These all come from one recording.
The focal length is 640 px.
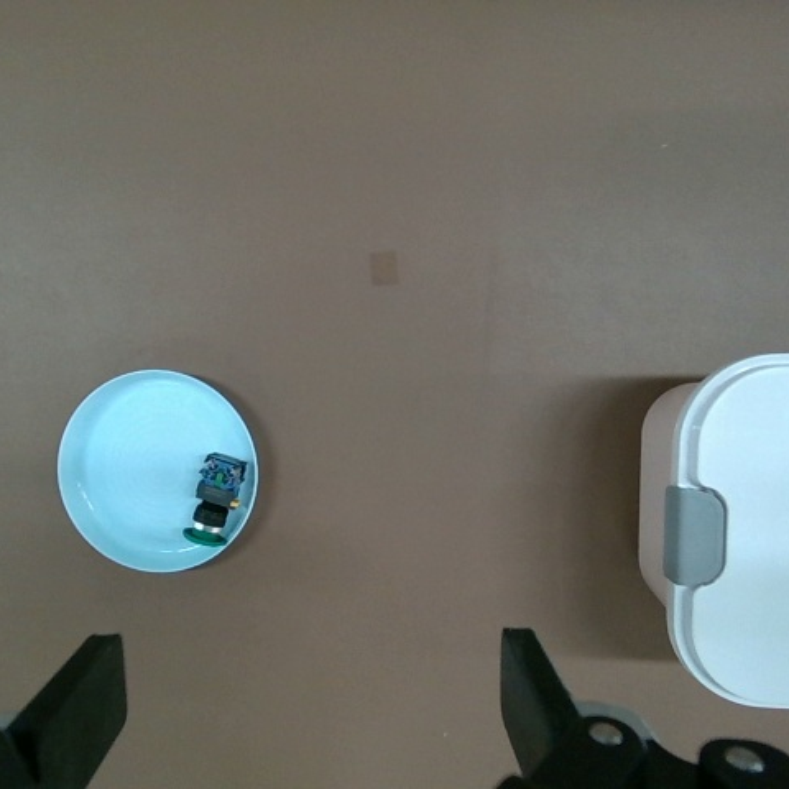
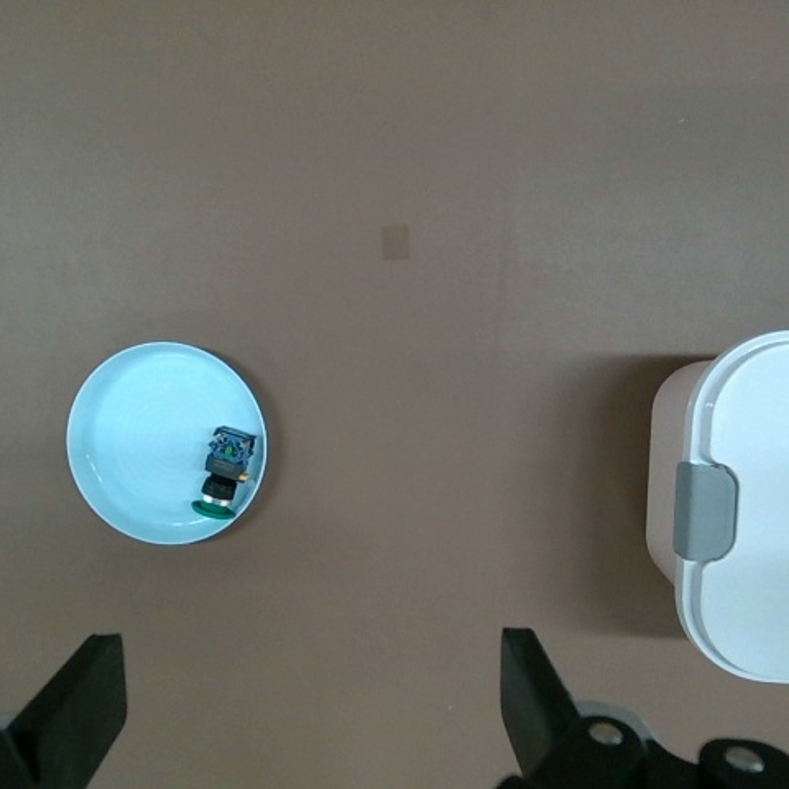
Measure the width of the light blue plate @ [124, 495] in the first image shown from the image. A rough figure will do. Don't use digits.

Eighteen centimetres.

